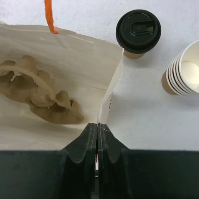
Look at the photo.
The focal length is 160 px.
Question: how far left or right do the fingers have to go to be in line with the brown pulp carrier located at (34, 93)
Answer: 11 centimetres to the left

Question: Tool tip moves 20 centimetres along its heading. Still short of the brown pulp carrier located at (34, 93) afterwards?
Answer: No

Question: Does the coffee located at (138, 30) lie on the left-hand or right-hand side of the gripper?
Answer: Right

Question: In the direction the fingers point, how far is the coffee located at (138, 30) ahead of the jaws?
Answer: Around 22 centimetres

